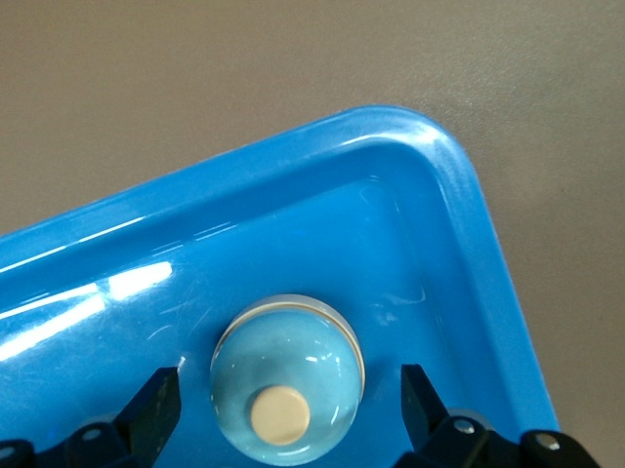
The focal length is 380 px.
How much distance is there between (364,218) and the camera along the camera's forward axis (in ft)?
0.546

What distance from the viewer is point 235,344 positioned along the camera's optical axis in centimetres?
14.1

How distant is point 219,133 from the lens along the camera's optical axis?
167 mm

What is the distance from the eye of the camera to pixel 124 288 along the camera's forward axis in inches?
6.64

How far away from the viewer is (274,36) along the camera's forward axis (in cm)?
16.5

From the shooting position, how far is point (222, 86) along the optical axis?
166 mm

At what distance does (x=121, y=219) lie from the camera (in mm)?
134

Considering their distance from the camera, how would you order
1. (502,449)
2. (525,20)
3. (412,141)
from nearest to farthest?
1. (502,449)
2. (412,141)
3. (525,20)

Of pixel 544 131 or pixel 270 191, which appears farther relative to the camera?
pixel 544 131

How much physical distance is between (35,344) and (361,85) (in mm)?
188

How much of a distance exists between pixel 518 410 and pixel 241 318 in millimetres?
113

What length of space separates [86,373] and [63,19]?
0.159 metres

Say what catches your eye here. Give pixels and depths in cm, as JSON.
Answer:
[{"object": "light blue bell", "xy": [293, 351], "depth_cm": 13.6}]

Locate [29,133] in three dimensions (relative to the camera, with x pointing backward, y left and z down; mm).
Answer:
(-167, 127, -46)

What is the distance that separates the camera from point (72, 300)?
169 millimetres

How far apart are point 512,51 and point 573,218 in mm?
79

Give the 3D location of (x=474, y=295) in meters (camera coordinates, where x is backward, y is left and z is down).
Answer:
(-0.140, -0.059, 0.022)

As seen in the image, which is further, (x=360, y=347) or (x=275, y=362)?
(x=360, y=347)
